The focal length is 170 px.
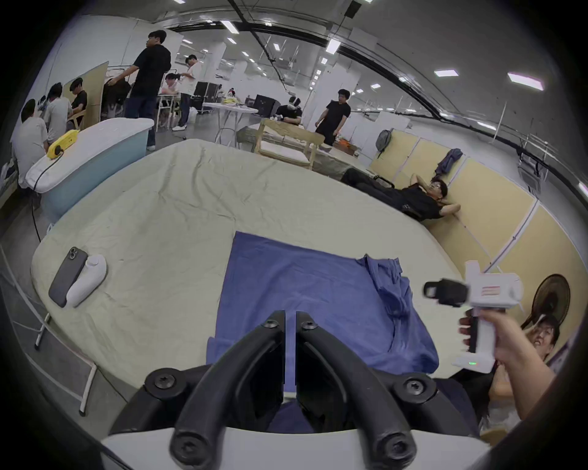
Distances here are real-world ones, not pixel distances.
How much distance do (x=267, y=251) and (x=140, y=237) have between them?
32.3cm

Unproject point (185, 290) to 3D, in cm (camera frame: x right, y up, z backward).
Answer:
(-20.7, -10.4, -28.1)

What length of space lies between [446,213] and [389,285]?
1425 millimetres

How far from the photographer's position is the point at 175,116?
8.407 ft

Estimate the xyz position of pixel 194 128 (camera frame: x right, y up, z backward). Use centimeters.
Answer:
(-225.1, 242.4, -301.7)

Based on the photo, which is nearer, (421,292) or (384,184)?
(421,292)

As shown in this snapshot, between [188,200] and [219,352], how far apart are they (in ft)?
1.408

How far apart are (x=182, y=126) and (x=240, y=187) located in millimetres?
3501

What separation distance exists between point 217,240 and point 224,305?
0.172 m

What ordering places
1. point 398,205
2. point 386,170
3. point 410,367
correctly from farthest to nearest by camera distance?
point 386,170
point 398,205
point 410,367

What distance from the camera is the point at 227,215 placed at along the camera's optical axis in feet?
1.570

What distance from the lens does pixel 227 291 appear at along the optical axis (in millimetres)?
318

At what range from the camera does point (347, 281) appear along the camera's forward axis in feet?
1.484

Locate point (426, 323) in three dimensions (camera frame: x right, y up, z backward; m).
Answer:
(0.439, -0.291, -0.423)

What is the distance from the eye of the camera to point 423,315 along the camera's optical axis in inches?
17.67

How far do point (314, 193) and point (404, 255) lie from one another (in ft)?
1.714

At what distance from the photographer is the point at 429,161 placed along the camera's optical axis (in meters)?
1.718

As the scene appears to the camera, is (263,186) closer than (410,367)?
No

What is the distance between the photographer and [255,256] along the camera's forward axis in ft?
1.343

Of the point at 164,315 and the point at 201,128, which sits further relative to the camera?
the point at 201,128

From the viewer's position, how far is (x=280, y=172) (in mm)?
879

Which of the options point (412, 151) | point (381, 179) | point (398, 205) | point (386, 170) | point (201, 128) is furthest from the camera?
point (201, 128)

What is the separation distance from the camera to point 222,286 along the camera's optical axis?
321 mm
